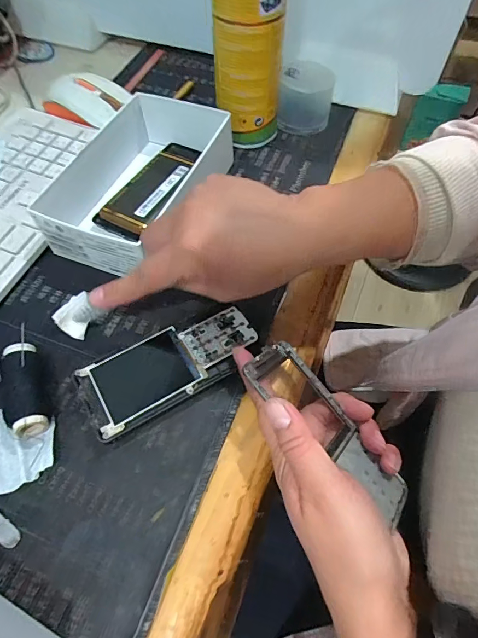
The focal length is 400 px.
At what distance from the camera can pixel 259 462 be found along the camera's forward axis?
10.63 inches

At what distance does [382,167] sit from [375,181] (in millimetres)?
21

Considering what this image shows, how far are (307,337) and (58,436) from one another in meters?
0.195

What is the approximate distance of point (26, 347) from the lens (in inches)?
11.09

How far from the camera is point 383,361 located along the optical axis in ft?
1.128

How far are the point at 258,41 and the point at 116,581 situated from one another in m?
0.409

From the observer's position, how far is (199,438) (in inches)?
10.66

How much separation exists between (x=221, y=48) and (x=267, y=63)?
4.2cm

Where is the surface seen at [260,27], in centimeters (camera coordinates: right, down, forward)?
(1.8, -23.9, 32.8)

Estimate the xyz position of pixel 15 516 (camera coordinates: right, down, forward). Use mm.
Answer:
(-138, 122, 247)

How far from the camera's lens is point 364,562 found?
19.4 cm

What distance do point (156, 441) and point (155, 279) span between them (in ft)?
0.357

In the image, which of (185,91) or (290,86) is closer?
(290,86)

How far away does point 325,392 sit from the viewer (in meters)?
0.285

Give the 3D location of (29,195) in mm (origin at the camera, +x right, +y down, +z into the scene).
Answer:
(-194, -114, 368)

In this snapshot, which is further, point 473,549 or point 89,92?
point 89,92

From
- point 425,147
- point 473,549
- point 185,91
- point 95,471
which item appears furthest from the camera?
point 185,91

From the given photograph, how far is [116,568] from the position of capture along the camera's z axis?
0.765 feet

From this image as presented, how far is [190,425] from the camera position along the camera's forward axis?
274mm

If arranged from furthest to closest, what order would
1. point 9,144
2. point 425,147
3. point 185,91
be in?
point 185,91, point 9,144, point 425,147

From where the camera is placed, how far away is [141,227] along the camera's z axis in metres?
0.348

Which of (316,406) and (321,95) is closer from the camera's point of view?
(316,406)

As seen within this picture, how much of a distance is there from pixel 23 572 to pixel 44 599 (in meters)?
0.020
